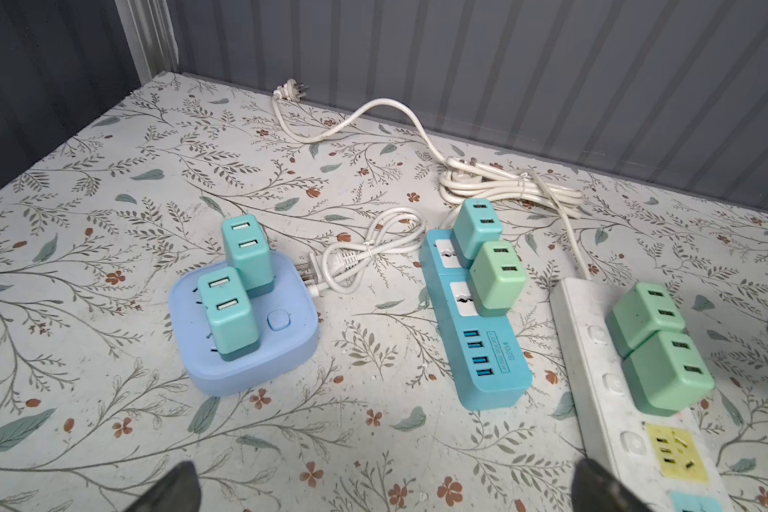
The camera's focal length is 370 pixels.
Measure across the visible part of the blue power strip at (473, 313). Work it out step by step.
Actual size ≈ 15.5 cm
Edges: (449, 231), (501, 407)
Size in the image = √((501 − 449)² + (407 − 231)²) = 184 px
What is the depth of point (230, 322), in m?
0.227
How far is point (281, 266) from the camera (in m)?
0.314
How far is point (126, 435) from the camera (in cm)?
24.6
